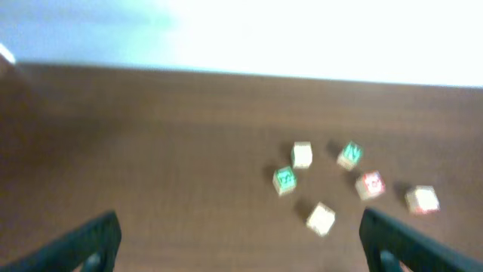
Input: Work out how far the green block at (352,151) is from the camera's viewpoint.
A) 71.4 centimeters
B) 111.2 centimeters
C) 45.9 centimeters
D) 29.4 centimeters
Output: C)
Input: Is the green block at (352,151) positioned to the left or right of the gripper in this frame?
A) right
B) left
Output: A)
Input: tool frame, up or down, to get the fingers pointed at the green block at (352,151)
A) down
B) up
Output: A)
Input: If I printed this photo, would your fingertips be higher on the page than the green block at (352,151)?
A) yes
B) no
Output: B)
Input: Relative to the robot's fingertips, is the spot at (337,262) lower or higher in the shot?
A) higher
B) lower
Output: B)
